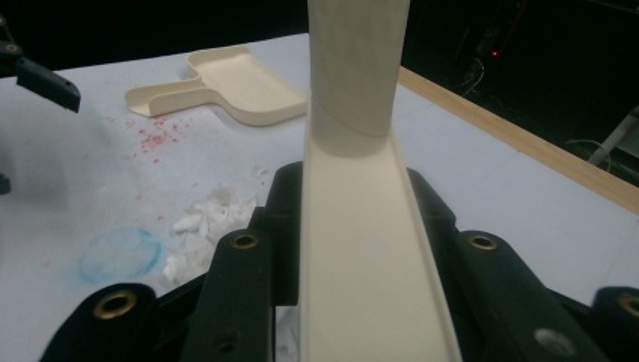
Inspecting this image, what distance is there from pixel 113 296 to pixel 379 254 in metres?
0.053

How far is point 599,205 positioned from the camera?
0.315 metres

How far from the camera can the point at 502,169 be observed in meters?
0.341

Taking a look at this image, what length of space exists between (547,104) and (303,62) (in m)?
1.542

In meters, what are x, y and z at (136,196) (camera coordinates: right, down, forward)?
(-0.142, 0.013, 0.254)

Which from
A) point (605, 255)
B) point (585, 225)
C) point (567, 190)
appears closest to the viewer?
point (605, 255)

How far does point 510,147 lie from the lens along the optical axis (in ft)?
1.236

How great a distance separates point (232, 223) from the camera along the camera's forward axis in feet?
0.795

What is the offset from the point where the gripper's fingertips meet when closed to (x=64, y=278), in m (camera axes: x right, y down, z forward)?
(-0.165, 0.053, 0.087)

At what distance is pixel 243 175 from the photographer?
11.28 inches

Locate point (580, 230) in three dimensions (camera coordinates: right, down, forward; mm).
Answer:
(231, 44, 287)

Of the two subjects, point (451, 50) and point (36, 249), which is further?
point (451, 50)

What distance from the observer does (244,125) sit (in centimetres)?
34.2

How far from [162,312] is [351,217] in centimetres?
4.5

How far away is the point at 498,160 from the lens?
352 millimetres

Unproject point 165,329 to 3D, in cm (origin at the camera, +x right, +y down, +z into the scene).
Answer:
(-3.0, 2.9, 6.4)

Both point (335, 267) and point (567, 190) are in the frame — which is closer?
point (335, 267)

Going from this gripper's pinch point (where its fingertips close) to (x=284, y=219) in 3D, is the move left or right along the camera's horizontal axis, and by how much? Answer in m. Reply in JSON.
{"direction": "left", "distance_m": 0.018}

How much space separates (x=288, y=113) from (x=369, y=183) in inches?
10.92

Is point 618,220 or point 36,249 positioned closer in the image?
point 36,249

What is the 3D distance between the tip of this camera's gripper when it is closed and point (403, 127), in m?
0.290

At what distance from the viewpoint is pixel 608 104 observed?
1.318 metres

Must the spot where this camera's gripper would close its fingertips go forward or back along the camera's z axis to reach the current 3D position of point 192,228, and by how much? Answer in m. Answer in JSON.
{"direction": "forward", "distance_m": 0.122}

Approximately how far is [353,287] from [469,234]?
0.030 meters

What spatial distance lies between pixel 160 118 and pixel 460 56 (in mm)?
1696

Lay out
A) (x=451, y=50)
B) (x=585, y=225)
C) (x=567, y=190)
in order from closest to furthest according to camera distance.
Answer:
1. (x=585, y=225)
2. (x=567, y=190)
3. (x=451, y=50)

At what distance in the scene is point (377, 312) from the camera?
0.208 ft
